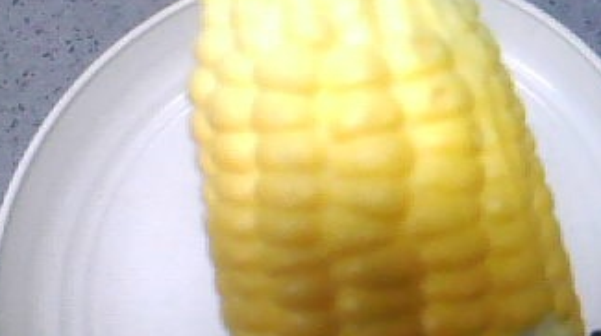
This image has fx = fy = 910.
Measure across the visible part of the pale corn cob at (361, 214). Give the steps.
Real size ≈ 3.8 cm
Opposite edges: (209, 239), (547, 184)
Size in pixels = √((547 - 209)² + (239 - 184)²) = 342 px
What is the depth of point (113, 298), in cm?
26.4
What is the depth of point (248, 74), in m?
0.093
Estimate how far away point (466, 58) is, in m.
0.096
